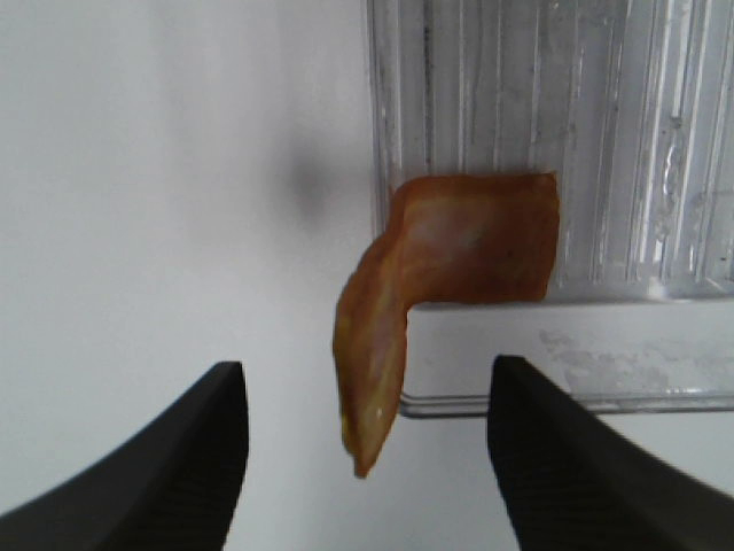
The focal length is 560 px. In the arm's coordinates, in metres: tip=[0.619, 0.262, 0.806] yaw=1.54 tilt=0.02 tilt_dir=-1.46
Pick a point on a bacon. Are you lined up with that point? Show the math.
Bacon: pixel (428, 269)
Spot straight below the gripper: (364, 399)
Gap right in the picture ≈ 0.021 m
Gap up in the picture ≈ 0.002 m
Picture right, in the arm's axes = (cos(yaw), sin(yaw)) = (cos(1.54), sin(1.54)) = (0.031, 1.000)
Picture up, in the arm's axes = (-sin(yaw), cos(yaw)) = (-1.000, 0.031)
Move = gap right × picture right + gap up × picture up = 0.021 × (0.031, 1.000) + 0.002 × (-1.000, 0.031) = (-0.001, 0.021) m
Goal = tip + move = (0.619, 0.262) + (-0.001, 0.021) = (0.618, 0.283) m
Distance to move = √((-0.001)² + 0.021²) = 0.021 m
Lined up (within 0.02 m)? 0.021 ≥ 0.02, so no
